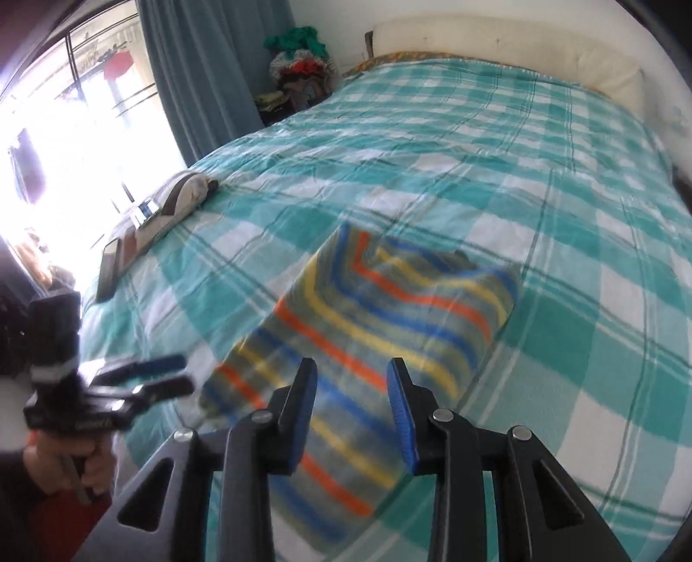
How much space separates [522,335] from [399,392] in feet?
0.541

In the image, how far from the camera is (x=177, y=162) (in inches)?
59.83

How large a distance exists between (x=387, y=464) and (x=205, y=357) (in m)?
0.219

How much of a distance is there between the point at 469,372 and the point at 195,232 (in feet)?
1.702

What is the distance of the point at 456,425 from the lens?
0.229 ft

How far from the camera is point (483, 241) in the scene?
0.901ft

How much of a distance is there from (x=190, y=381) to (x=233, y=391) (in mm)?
47

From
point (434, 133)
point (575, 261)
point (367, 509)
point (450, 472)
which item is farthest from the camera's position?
point (434, 133)

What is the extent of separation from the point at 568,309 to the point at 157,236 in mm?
746

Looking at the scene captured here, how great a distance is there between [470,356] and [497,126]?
795 millimetres

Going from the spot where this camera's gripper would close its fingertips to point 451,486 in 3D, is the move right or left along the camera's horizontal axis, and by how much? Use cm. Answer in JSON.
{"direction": "right", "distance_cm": 2.3}

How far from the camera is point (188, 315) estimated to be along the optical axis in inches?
11.96

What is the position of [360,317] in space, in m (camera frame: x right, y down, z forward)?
(0.010, 0.018, 0.241)

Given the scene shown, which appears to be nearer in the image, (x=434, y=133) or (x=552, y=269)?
(x=552, y=269)

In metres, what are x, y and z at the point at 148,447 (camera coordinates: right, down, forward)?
(-0.219, 0.163, 0.192)

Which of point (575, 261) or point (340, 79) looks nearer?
point (575, 261)

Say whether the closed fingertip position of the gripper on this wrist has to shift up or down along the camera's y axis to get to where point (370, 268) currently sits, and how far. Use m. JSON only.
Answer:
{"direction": "up", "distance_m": 0.066}

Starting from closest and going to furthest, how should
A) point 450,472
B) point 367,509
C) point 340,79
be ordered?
1. point 450,472
2. point 367,509
3. point 340,79

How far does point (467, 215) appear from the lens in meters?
0.310

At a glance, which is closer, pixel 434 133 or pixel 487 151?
pixel 487 151

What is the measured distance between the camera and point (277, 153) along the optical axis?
670 millimetres

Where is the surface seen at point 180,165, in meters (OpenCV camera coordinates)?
(-1.270, -0.986, 1.523)

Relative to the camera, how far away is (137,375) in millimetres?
194

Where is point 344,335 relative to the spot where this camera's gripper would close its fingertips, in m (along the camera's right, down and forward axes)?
(-0.006, -0.002, 0.102)

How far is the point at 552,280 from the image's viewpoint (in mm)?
218

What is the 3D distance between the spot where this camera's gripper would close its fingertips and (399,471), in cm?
9.0

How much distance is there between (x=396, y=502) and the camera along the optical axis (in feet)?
0.457
